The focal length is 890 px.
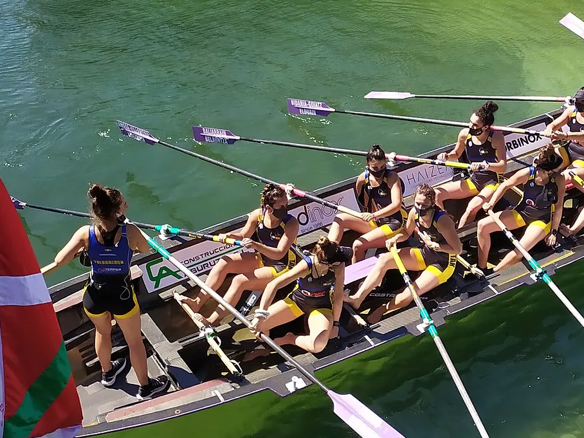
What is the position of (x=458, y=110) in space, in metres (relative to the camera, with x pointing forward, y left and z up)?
(14.16, -2.69, 1.75)

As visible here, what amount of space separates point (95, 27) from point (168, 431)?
1000 cm

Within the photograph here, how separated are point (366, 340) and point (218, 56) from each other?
8.33 m

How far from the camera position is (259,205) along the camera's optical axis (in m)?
12.0

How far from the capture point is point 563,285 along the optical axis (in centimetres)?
1076

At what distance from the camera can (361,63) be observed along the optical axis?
15.6 metres

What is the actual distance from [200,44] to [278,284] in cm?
826

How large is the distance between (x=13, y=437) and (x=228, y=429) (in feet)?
8.37

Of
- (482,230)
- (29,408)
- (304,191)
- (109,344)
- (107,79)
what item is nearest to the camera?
(29,408)

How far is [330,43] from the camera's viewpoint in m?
16.4

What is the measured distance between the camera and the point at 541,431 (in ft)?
29.3

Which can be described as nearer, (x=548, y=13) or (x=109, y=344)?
(x=109, y=344)

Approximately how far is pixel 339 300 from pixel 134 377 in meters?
2.08

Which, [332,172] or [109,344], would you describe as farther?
[332,172]

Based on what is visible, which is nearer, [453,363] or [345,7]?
[453,363]

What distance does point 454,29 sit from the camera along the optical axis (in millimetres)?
16860

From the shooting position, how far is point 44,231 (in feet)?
39.3

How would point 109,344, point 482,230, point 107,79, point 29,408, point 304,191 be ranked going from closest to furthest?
point 29,408, point 109,344, point 482,230, point 304,191, point 107,79

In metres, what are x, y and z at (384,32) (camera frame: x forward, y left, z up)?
(16.76, -1.75, 3.54)

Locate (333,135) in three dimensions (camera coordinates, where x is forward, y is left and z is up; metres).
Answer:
(13.72, -0.65, 1.29)

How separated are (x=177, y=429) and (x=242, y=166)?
194 inches

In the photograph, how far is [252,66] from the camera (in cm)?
1560

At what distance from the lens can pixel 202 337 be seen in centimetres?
911
